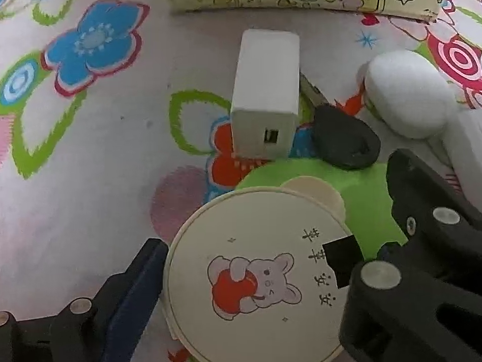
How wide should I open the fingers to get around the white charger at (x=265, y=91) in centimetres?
My estimate is 2.5 cm.

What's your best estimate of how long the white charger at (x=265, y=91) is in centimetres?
It's about 5.8 cm long.

